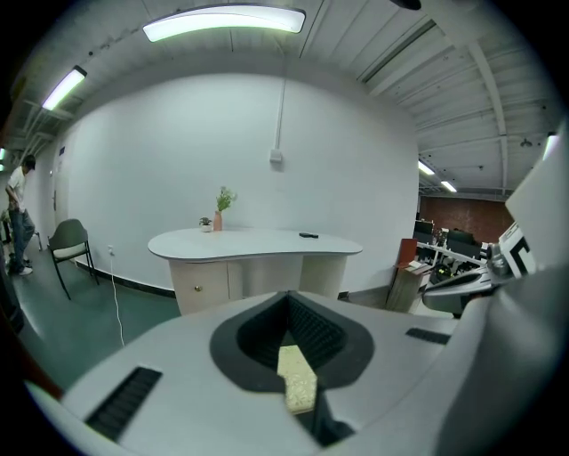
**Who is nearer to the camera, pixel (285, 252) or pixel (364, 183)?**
pixel (285, 252)

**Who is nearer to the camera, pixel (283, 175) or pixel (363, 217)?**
pixel (283, 175)

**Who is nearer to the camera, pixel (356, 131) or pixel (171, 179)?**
pixel (171, 179)

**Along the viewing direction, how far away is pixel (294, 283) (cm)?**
118.4

